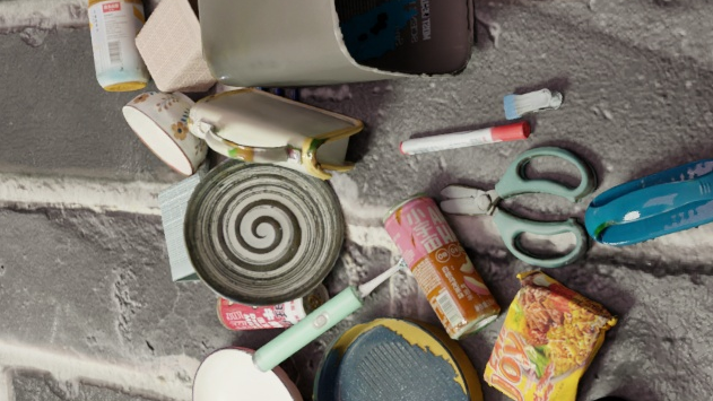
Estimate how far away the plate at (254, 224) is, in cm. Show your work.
Edges: (183, 233), (346, 233)
True size parallel to the image plane ≈ 18.2 cm
Apparent size = 346 − 183 = 163 px
Focal length ≈ 1040 px
Distance = focal length × true size / apparent size = 1040 × 18.2 / 163 = 116.1 cm
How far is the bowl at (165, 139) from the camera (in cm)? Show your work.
Edges: (137, 95), (205, 162)
True size parallel to the image plane ≈ 11.4 cm
Apparent size = √((205 − 137)² + (162 − 95)²) = 95 px
Distance = focal length × true size / apparent size = 1040 × 11.4 / 95 = 124.8 cm
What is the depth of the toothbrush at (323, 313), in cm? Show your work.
Edges: (256, 365), (404, 263)
True size parallel to the image plane ≈ 19.5 cm
Apparent size = √((404 − 256)² + (365 − 263)²) = 180 px
Distance = focal length × true size / apparent size = 1040 × 19.5 / 180 = 112.7 cm
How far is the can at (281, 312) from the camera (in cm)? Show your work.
Edges: (217, 313), (327, 298)
True size parallel to the image plane ≈ 13.0 cm
Apparent size = √((327 − 217)² + (313 − 298)²) = 111 px
Distance = focal length × true size / apparent size = 1040 × 13.0 / 111 = 121.8 cm
